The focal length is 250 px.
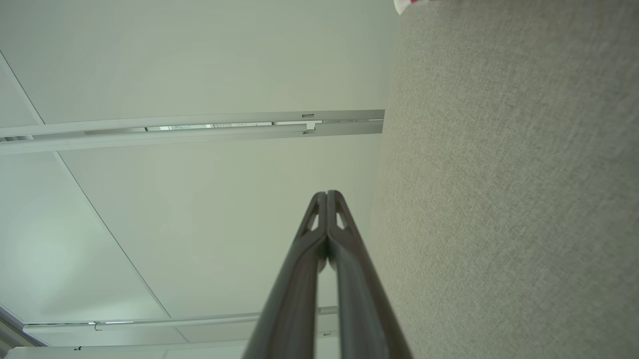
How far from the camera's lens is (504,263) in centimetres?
15.6

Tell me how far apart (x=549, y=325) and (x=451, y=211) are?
97 mm

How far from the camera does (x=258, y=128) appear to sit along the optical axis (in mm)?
713

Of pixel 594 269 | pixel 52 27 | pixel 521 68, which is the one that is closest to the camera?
pixel 594 269

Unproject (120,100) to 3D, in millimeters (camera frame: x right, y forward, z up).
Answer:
(-540, 643, 214)

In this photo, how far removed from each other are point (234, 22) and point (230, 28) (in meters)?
0.017

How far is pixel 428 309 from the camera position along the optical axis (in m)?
0.254

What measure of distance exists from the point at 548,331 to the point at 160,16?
802 millimetres

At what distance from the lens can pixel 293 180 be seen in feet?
2.691

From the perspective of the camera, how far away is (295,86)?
669 millimetres

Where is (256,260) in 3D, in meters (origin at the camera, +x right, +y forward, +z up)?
(-0.265, 1.013, -0.330)

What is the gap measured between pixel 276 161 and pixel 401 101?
525mm

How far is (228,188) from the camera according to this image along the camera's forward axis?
2.667 feet

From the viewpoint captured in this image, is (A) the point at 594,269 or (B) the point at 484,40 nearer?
(A) the point at 594,269

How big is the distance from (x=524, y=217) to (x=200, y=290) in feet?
4.097

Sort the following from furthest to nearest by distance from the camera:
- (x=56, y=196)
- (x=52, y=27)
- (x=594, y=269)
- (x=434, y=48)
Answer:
1. (x=56, y=196)
2. (x=52, y=27)
3. (x=434, y=48)
4. (x=594, y=269)

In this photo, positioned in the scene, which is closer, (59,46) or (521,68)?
(521,68)

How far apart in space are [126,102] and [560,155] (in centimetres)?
85.6

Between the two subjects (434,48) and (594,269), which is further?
(434,48)

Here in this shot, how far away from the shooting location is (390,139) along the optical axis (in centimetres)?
35.8

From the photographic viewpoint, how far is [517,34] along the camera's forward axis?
137mm

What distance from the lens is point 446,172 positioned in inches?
8.42

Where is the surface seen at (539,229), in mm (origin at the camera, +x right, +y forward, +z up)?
(119, 132, -27)
